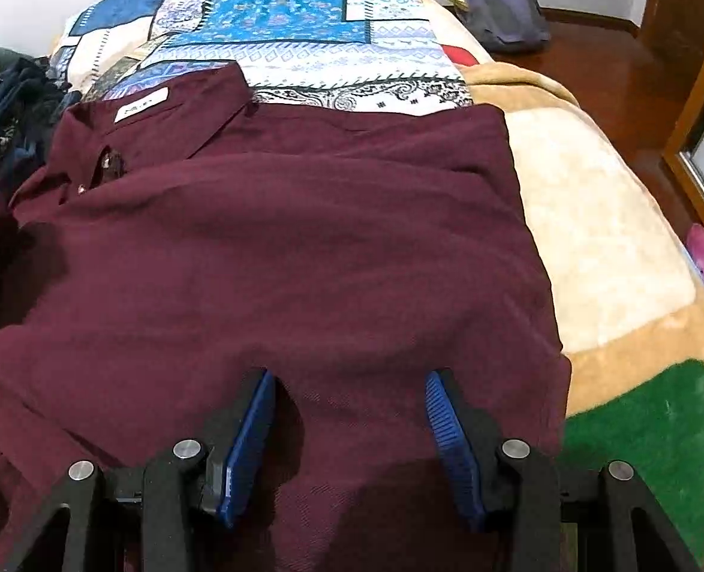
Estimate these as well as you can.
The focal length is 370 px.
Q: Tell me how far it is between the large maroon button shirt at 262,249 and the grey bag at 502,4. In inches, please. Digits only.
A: 56.0
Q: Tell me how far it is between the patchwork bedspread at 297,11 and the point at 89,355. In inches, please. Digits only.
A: 20.4
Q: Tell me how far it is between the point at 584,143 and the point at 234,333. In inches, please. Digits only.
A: 10.7
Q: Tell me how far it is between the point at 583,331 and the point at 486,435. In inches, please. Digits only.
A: 4.5
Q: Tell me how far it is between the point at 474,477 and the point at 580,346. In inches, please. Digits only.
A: 4.7
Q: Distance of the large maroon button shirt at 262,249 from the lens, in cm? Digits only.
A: 16.1
